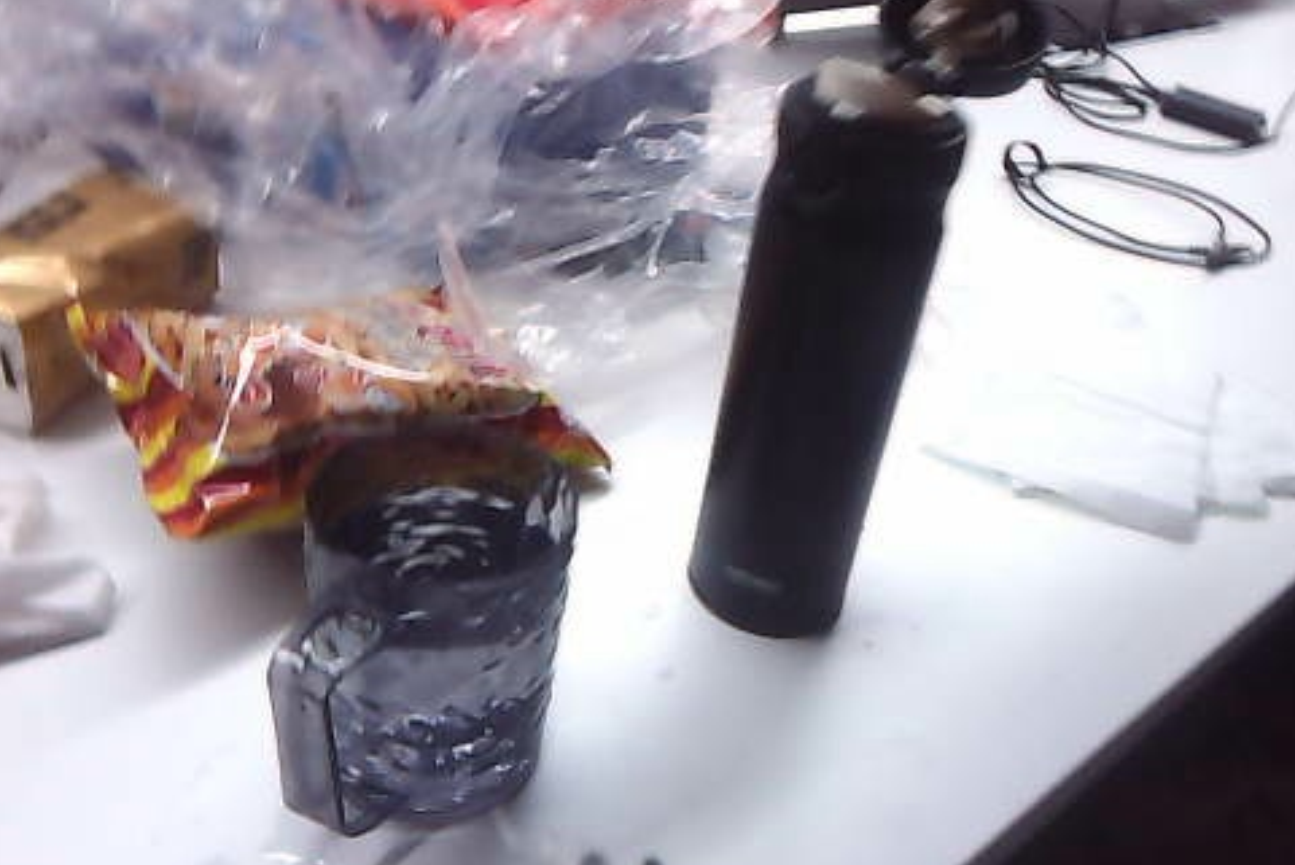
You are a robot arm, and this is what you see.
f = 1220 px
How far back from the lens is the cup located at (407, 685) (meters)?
0.335m
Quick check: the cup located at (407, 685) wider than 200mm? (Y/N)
N
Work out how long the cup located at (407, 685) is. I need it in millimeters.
117mm
